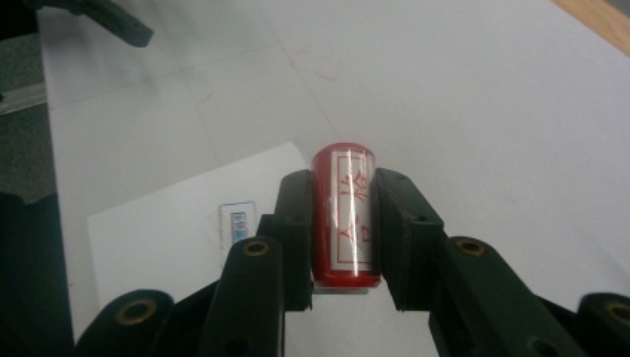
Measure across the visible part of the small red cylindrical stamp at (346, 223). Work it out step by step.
True size ≈ 4.4 cm
Endpoints: (346, 143), (346, 287)
Apparent size = 287 - 143 = 144 px
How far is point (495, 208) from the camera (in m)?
0.225
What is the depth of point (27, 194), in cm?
77.8
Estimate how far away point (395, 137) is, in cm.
25.2
